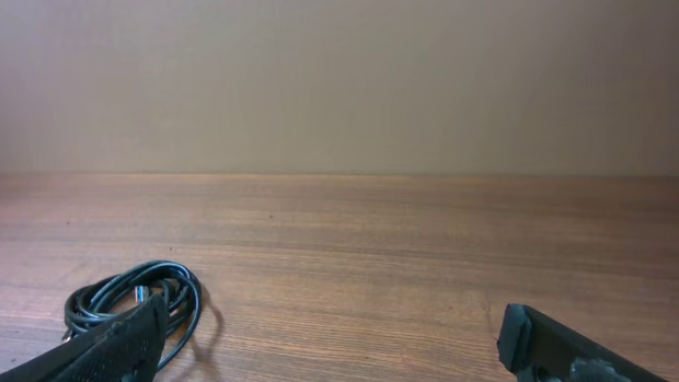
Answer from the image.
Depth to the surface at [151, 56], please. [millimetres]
610
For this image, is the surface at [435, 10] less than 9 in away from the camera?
nope
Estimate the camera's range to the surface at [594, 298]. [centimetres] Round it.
34
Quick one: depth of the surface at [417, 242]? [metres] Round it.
0.44
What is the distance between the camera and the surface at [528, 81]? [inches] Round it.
21
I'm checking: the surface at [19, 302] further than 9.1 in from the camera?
yep
